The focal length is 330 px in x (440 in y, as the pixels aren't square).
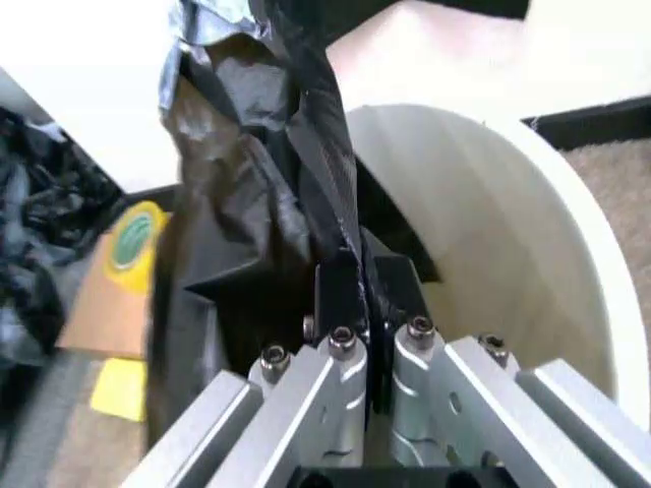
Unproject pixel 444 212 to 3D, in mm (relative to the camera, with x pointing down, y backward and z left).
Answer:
(-17, -249, -94)

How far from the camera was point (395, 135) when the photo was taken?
247 mm

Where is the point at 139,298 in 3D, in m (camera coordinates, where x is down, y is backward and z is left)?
(0.072, -0.578, 0.316)

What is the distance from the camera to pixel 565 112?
434 mm

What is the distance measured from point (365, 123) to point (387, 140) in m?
0.019

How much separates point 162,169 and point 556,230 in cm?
66.9

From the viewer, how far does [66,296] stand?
75.3 cm

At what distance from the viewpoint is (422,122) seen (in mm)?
227

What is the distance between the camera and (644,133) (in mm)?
427

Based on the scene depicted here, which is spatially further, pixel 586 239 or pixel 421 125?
pixel 421 125

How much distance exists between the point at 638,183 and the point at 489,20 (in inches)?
9.95

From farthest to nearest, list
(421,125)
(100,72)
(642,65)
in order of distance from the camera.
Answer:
(100,72), (642,65), (421,125)

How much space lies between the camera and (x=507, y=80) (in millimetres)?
420

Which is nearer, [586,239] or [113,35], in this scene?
[586,239]

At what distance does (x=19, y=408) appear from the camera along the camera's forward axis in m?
0.624

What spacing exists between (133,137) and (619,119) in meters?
0.761

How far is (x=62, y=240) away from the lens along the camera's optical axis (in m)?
0.784

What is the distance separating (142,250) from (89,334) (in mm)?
168

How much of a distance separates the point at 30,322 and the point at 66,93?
32.2 cm

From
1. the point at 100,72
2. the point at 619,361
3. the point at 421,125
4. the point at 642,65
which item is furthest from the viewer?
the point at 100,72

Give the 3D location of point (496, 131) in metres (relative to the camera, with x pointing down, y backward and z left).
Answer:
(-0.048, -0.187, -0.101)

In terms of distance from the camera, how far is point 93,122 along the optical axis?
0.600m

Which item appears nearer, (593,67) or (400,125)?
(400,125)
